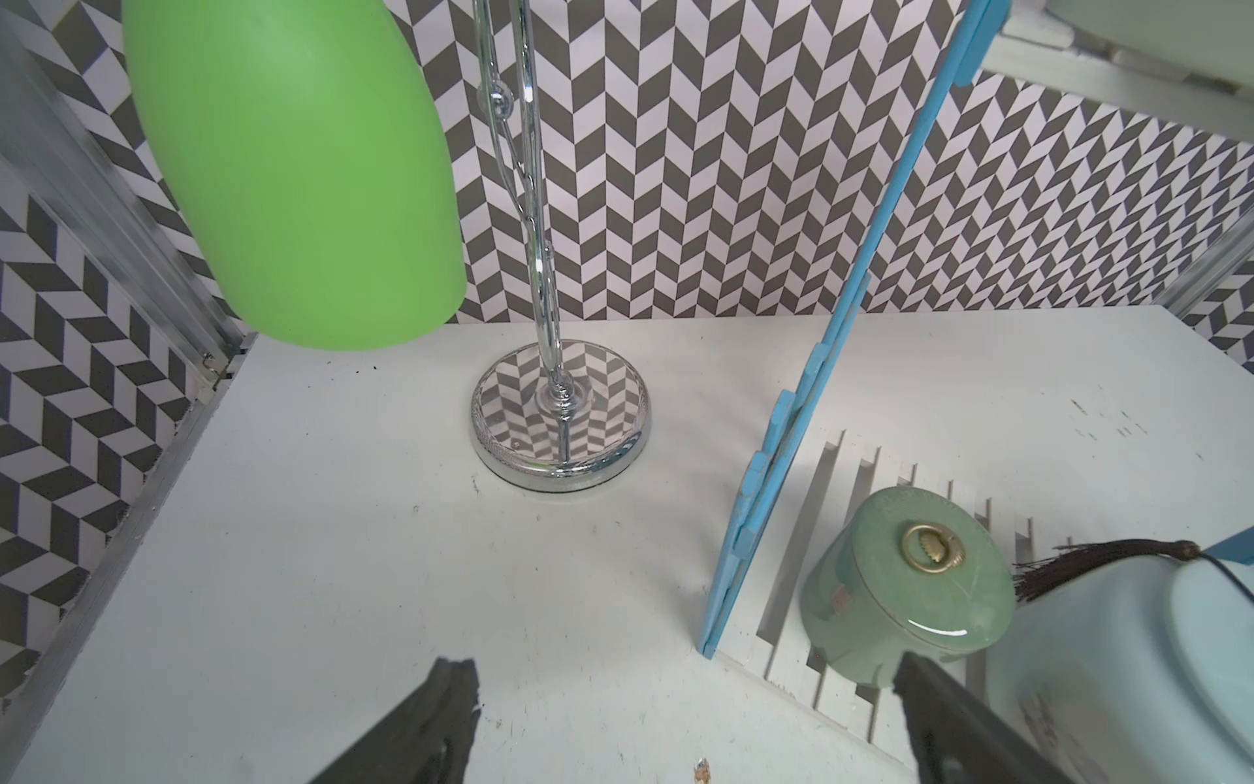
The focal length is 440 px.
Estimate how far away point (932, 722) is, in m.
0.073
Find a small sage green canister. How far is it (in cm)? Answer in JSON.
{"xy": [908, 586], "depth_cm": 21.5}
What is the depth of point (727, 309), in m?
0.493
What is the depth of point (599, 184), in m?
0.369
